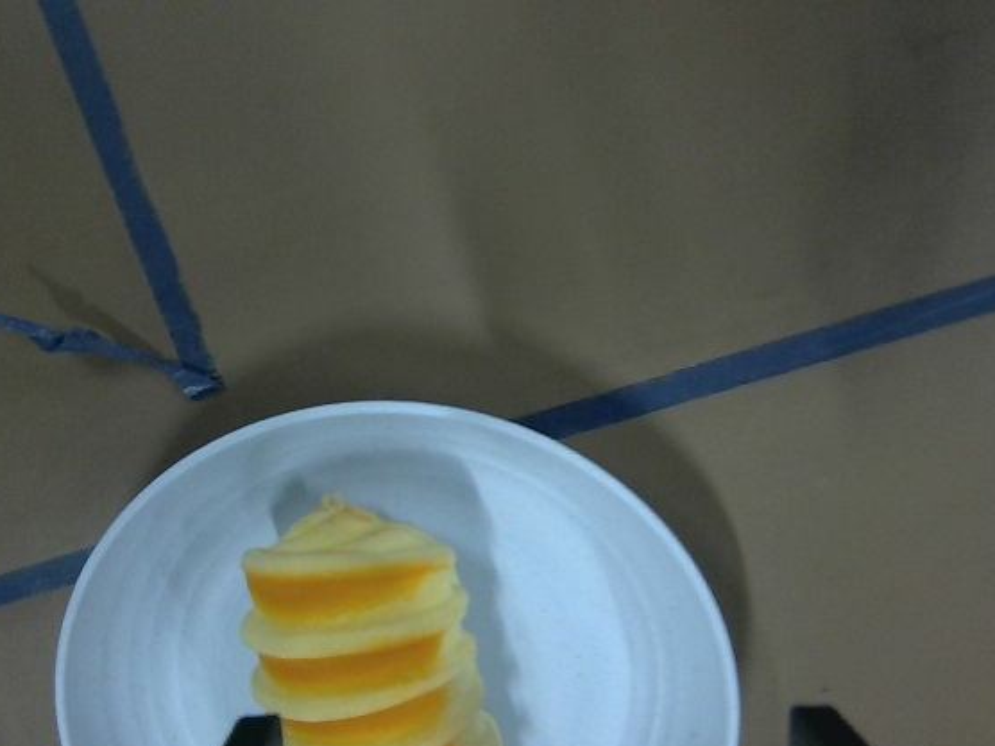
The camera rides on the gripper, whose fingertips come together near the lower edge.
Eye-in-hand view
1. How much distance separates the camera from the plate seen at x=595, y=621? [millimeters]
257
2. What's the sideways correction so the jaws line up with the plate seen at x=595, y=621? [millimeters] Use signs: + is left.
-27
